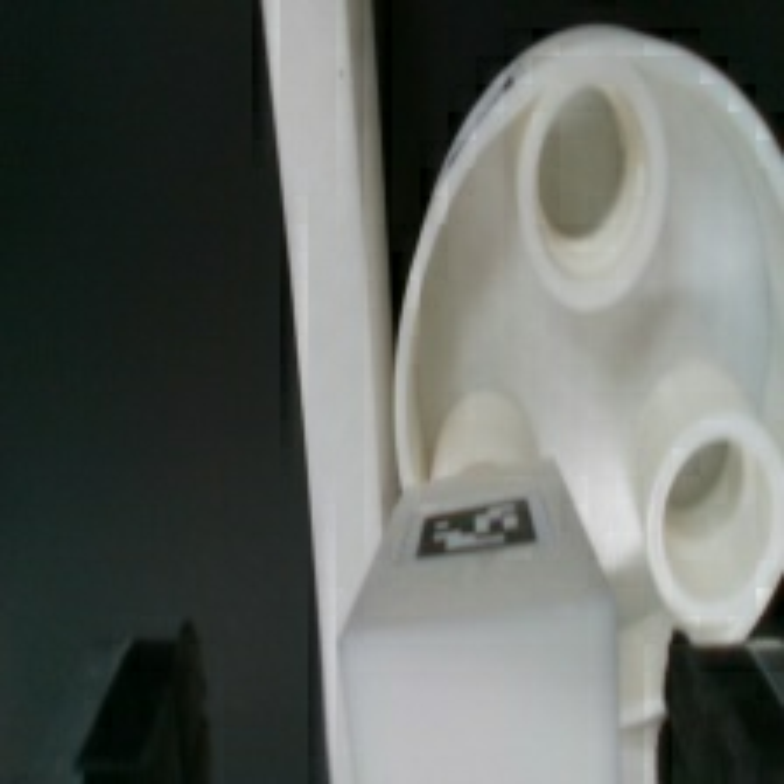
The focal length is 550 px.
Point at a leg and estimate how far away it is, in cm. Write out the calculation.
Pixel: (491, 624)
Opposite edges: (348, 626), (610, 626)
Size in pixels = 610 - 348 = 262 px
Actual size ≈ 3.4 cm
Distance = focal length · actual size / size in pixels = 550 · 3.4 / 262 = 7.1 cm
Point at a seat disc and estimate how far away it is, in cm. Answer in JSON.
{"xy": [614, 351], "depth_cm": 15.6}
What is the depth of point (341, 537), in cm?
15.8
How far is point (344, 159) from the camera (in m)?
0.136
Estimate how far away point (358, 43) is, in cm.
13.5
